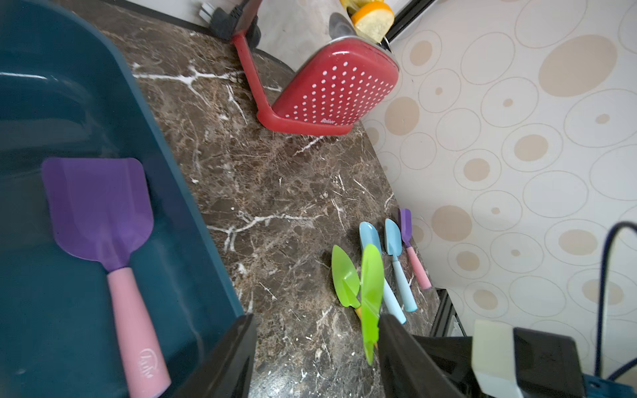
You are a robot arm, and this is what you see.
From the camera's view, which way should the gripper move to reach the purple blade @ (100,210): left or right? left
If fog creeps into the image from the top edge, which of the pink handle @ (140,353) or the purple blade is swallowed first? the purple blade
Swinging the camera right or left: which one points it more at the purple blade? left
